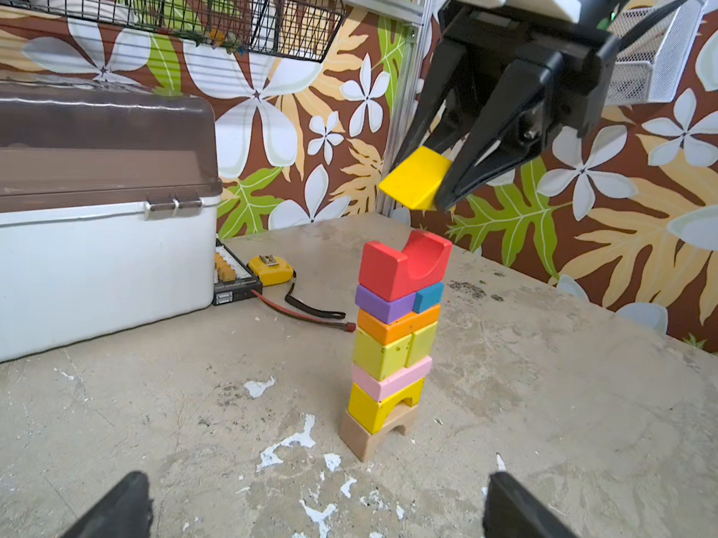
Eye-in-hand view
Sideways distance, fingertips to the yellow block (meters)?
right 0.061
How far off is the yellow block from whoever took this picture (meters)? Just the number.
0.229
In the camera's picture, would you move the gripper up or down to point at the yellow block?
up
